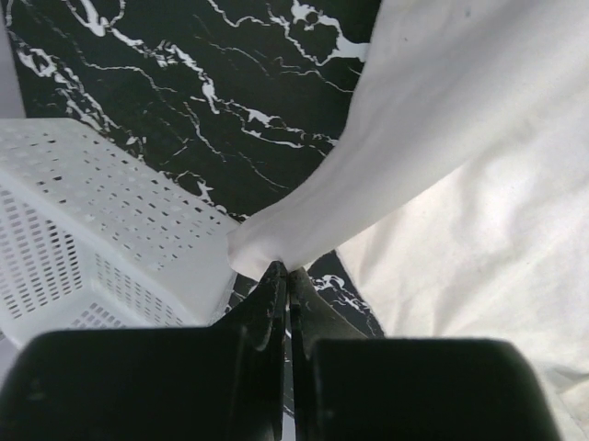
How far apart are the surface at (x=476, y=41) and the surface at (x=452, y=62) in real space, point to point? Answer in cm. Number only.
1.1

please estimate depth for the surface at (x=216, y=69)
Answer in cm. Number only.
22.2

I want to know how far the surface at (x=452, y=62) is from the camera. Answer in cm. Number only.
15.2

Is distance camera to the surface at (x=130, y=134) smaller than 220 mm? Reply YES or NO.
NO

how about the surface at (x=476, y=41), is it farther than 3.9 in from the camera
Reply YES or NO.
YES

